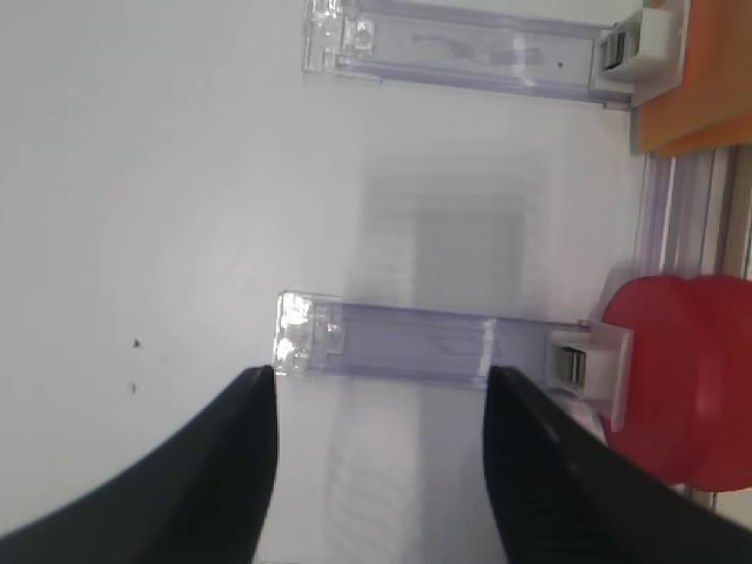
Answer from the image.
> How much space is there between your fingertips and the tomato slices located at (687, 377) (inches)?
5
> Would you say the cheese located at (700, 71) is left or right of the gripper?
right
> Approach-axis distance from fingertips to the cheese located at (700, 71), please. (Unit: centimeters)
13
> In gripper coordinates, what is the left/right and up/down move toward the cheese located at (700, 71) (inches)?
right: 5, then up: 2
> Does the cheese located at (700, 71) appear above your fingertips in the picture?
yes
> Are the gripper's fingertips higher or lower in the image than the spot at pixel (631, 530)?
higher
